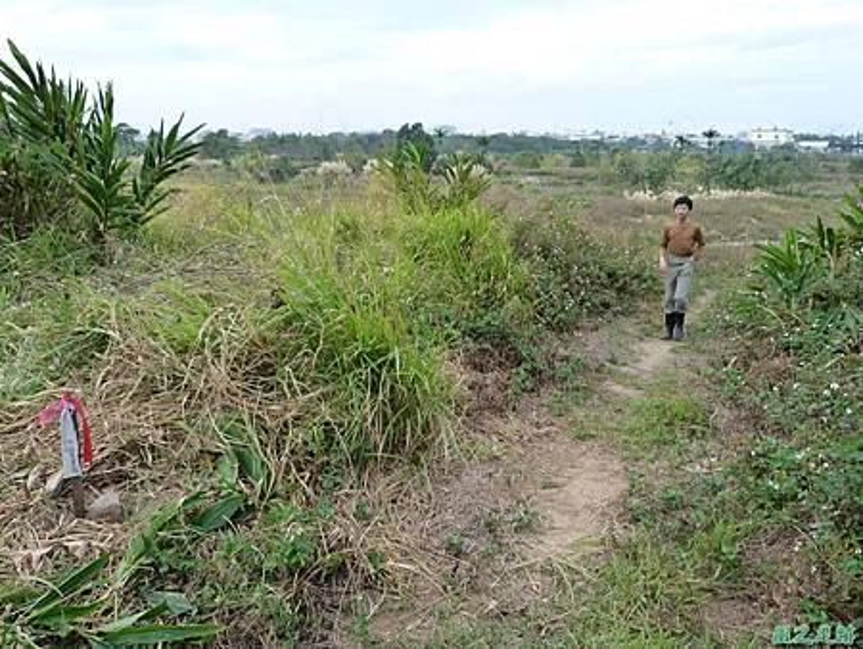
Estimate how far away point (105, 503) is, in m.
2.920
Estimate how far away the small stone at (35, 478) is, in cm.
307.4
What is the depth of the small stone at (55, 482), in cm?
298.4
